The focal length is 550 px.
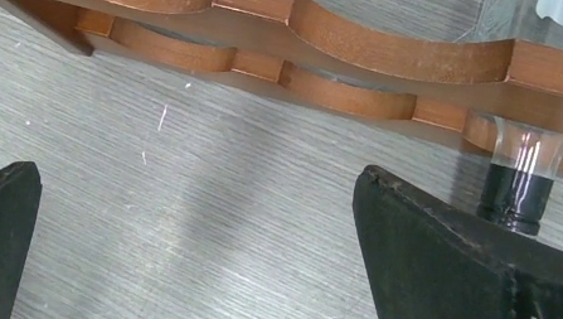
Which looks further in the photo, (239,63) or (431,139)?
(431,139)

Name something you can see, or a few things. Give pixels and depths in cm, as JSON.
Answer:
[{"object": "rack", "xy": [256, 8], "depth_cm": 17.6}]

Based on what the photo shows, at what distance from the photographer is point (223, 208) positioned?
0.32m

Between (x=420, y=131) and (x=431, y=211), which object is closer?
(x=431, y=211)

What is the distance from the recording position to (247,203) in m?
0.33

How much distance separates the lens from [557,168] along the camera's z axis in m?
0.29

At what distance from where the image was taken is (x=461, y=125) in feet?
0.95

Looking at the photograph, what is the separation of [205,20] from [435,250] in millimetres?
121

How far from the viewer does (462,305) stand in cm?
9.5

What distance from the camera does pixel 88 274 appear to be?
0.32m

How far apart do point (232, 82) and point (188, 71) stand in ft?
0.09

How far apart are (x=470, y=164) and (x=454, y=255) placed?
0.810ft

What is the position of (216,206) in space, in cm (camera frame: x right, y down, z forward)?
(-3.9, 2.7, 32.4)

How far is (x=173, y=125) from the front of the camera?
12.78 inches

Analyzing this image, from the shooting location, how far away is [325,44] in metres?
0.19

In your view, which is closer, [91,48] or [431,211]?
[431,211]

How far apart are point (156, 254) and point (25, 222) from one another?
0.19 meters

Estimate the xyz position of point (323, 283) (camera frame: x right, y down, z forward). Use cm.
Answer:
(2.2, 7.0, 32.5)
